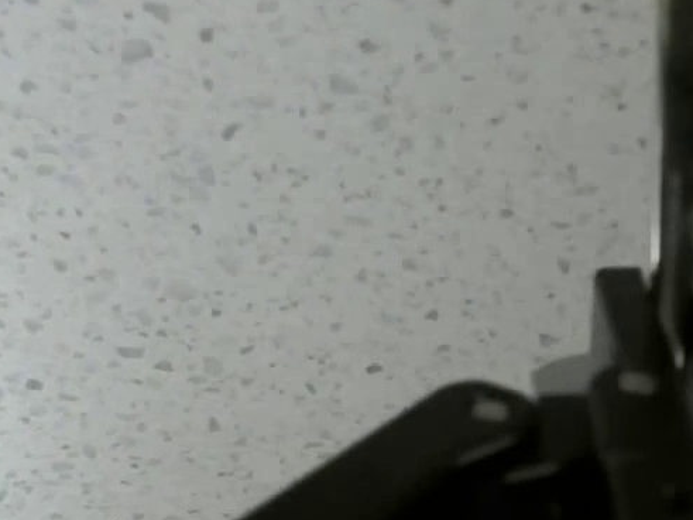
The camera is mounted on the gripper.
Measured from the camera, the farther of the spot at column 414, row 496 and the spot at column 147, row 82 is the spot at column 147, row 82.
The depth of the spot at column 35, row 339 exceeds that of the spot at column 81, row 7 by 4 centimeters.
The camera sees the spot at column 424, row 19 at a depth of 19 centimeters.
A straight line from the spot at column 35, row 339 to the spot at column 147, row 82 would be 7 centimeters long.
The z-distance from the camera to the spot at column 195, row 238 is 22 centimeters.
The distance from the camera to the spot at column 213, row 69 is 20 centimeters.
